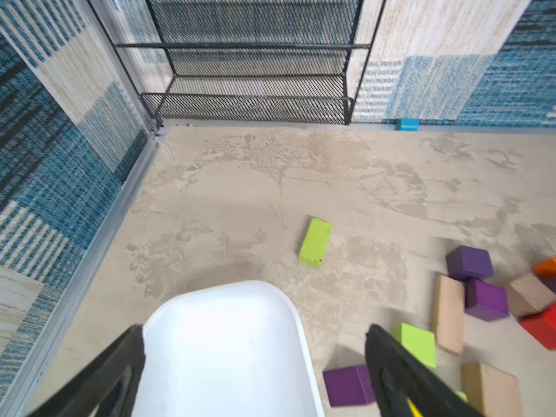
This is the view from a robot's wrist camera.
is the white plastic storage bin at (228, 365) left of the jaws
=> yes
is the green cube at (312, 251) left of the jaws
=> no
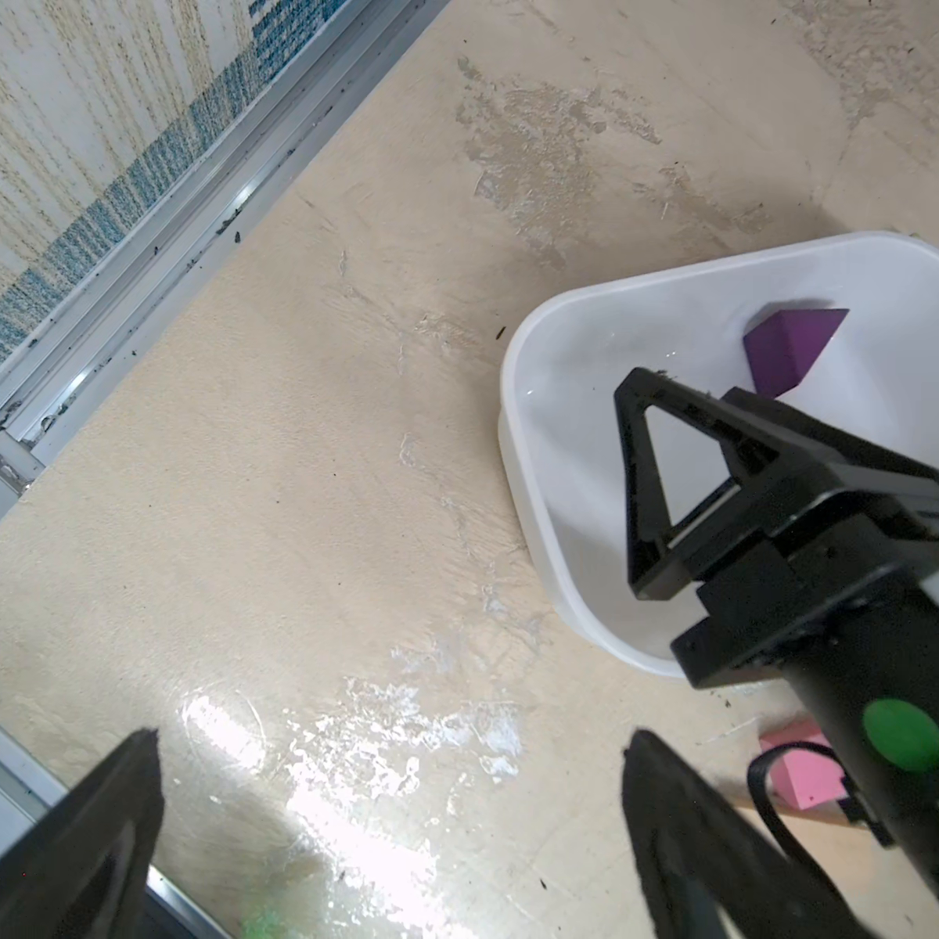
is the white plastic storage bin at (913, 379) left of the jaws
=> no
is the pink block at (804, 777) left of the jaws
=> no
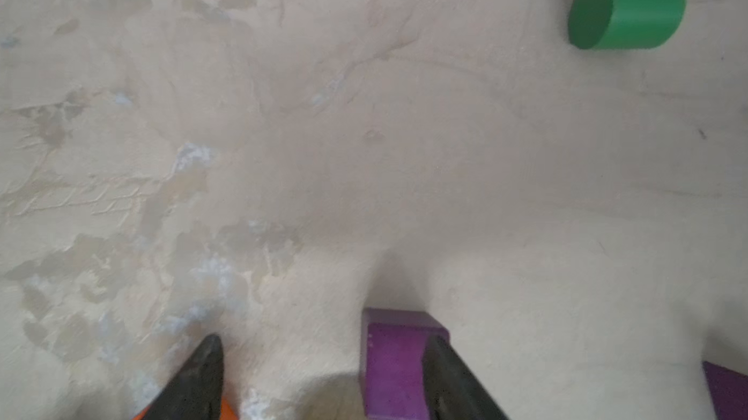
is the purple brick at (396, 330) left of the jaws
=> no
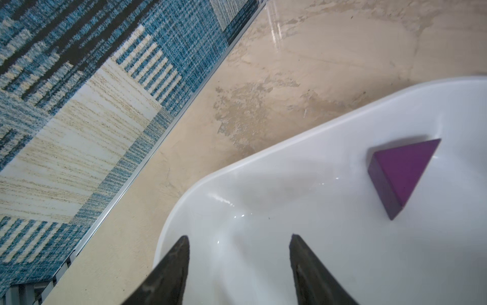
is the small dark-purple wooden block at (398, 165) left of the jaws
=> no
